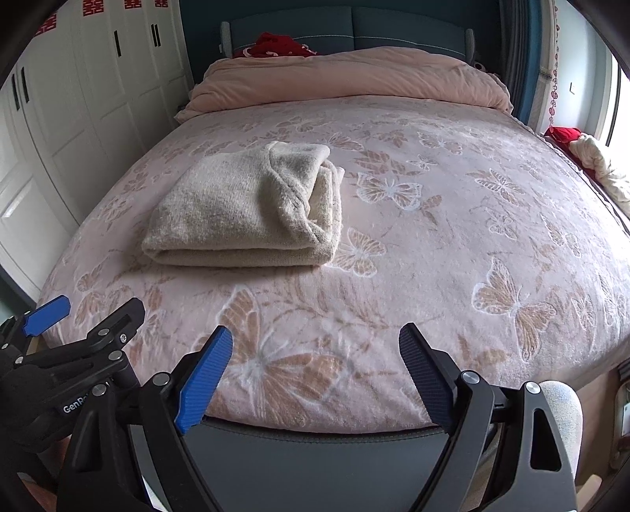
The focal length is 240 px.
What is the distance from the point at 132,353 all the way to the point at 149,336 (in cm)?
3.3

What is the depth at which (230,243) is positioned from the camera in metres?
0.261

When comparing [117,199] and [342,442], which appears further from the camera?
[117,199]

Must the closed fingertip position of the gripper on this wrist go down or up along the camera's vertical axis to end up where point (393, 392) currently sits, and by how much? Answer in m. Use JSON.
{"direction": "down", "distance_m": 0.077}

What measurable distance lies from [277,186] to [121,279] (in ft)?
0.892

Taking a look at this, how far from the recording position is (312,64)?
764mm

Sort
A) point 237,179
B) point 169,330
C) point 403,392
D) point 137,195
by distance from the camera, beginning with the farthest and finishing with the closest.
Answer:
point 137,195 → point 237,179 → point 169,330 → point 403,392

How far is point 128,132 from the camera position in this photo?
98.2 cm

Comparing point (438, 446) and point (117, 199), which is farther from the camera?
point (117, 199)

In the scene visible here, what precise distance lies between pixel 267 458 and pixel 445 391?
180 mm

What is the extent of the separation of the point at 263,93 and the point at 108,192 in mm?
686

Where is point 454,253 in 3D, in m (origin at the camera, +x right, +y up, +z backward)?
(0.178, 0.015, -0.278)

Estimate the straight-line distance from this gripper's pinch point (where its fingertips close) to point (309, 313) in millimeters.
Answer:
116

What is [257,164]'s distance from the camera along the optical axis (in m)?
0.315

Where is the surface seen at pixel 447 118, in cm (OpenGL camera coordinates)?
(46.1, 51.1, -64.7)

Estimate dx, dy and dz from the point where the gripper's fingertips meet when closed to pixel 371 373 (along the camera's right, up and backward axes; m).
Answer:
(0.050, -0.061, -0.076)

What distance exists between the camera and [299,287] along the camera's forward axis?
26.4 centimetres

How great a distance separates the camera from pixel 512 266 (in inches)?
9.94

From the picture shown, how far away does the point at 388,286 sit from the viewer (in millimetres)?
258

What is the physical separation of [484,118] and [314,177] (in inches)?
38.34

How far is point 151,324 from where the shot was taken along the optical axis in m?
0.241

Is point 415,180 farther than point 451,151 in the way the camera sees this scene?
No

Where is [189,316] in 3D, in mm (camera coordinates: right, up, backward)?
(-140, -57, -246)

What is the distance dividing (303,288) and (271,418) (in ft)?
0.451

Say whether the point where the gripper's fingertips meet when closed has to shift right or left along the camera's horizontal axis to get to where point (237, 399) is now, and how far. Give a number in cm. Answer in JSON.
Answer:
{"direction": "left", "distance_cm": 7.3}

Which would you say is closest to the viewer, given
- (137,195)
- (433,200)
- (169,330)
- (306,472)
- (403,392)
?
(306,472)

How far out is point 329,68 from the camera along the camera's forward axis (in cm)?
75.6
